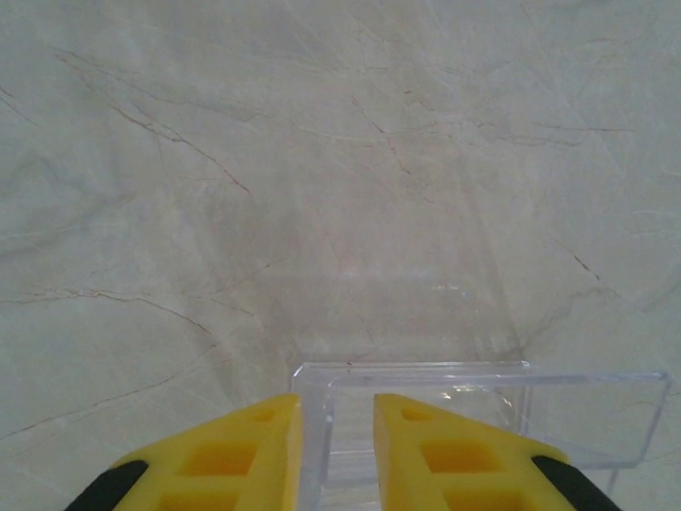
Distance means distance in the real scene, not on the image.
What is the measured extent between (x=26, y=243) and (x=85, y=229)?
0.020 metres

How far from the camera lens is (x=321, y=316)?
16.4 cm

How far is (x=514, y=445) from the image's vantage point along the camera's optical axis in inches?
2.58

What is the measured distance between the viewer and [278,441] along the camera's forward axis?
0.068m

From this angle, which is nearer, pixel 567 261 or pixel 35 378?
pixel 35 378

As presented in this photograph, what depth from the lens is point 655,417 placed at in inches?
7.91

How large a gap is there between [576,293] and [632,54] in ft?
0.342

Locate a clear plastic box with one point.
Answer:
(479, 409)

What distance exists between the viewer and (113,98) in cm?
14.1

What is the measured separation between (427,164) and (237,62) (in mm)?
80

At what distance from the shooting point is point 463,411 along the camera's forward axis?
0.180 metres

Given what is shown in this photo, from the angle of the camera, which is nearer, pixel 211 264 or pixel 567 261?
pixel 211 264

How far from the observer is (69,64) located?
0.137 meters

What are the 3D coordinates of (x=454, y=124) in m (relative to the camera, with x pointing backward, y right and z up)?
(-0.165, 0.048, 0.053)

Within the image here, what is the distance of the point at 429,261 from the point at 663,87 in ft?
0.427

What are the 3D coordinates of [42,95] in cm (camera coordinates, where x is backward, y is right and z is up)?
(-13.7, -9.7, 5.4)

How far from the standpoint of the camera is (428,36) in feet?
0.520
